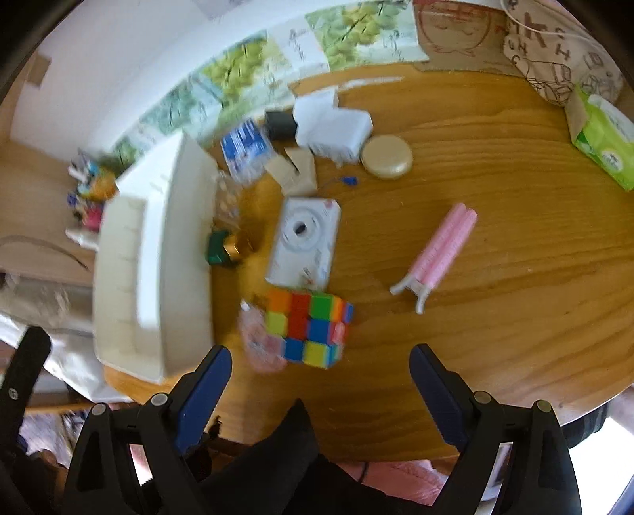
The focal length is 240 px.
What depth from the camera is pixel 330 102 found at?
9.42 inches

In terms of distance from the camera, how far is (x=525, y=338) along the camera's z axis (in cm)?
16.4

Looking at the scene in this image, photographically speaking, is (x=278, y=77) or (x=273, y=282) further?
(x=278, y=77)

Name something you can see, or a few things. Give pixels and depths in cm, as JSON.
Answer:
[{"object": "wooden counter", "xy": [495, 190], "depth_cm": 18.8}, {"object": "colour cube", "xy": [306, 327], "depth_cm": 18.1}, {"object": "round beige case", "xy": [386, 155], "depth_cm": 21.4}, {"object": "pink folded stand", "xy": [439, 248], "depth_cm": 18.5}]

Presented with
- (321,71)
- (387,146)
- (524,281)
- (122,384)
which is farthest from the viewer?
(122,384)

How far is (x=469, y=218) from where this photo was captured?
176 mm

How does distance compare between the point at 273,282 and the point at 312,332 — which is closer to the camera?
the point at 312,332

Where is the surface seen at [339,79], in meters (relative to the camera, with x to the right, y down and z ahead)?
(0.026, -0.289, 0.266)

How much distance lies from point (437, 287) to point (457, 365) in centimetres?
7.3

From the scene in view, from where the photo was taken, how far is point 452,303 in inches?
7.64

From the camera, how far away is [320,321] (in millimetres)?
178

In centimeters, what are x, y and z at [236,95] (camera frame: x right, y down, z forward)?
(-15.2, -33.1, 33.0)

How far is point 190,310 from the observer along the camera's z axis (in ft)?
0.79

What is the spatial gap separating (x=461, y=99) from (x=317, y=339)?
0.32m

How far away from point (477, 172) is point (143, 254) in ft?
1.67

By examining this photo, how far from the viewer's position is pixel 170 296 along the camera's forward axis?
213 mm

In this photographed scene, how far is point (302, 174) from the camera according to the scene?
0.23m

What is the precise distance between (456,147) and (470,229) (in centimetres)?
10.3
